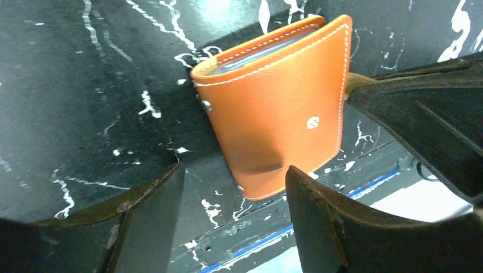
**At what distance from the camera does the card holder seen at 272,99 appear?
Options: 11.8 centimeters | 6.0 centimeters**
11.8 centimeters

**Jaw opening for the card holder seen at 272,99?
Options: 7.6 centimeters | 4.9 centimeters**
7.6 centimeters

